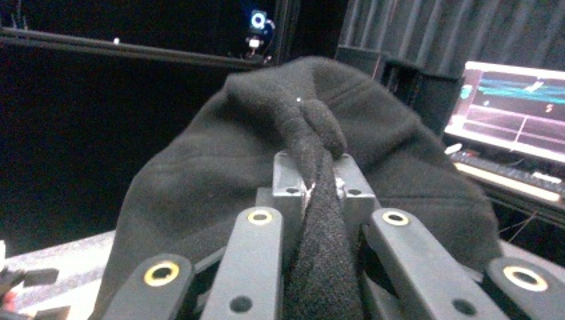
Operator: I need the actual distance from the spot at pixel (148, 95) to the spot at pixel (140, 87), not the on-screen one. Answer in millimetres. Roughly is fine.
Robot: 44 mm.
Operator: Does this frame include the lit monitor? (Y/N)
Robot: Y.
